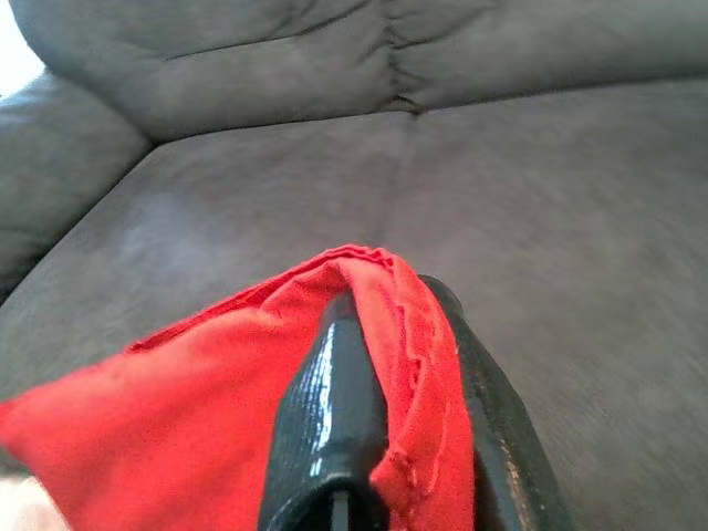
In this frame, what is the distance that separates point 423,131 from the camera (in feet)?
1.98

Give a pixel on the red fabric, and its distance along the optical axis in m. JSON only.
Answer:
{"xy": [376, 322], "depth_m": 0.067}

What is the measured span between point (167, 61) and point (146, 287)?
42.7 centimetres

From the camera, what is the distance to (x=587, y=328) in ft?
1.06

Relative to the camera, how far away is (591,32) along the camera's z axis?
528 mm

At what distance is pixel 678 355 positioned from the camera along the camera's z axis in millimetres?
295

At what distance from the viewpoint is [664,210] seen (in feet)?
1.23

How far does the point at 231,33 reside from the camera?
66.0 centimetres

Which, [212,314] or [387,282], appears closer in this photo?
[387,282]

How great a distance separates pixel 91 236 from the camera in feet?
1.92

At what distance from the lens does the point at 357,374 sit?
0.198 feet

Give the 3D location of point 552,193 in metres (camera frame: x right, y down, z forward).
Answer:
(0.189, -0.061, 0.425)

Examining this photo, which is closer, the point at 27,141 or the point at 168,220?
the point at 168,220

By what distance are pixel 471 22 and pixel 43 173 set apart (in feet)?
2.07

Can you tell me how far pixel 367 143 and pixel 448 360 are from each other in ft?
1.86

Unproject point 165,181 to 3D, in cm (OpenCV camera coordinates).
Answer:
(-27.5, -11.0, 65.1)

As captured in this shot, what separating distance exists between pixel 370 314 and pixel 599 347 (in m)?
0.30

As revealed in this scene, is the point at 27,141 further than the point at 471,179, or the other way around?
the point at 27,141
